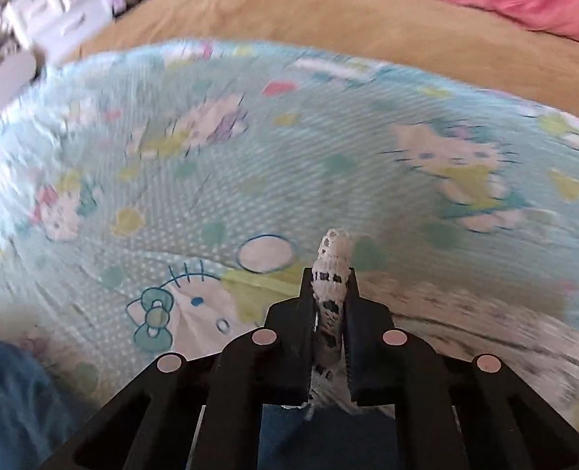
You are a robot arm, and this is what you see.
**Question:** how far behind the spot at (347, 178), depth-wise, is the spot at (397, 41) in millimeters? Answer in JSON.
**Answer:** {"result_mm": 98}

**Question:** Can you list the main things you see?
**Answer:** Light blue cartoon-print sheet, speckled white fabric, dark blue fabric, black gripper

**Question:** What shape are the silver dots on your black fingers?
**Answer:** The silver dots are round.

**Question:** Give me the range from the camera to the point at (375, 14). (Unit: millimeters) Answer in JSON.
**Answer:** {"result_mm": 360}

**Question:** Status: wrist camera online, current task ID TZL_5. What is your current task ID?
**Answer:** The current task ID is TZL_5.

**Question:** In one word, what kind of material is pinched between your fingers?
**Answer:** Fabric

